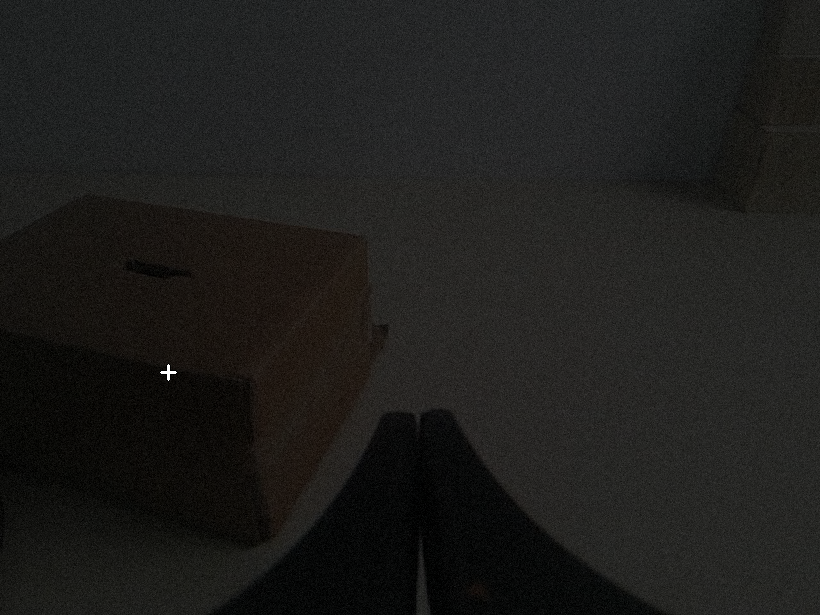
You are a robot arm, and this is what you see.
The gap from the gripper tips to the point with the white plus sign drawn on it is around 17.6 cm.
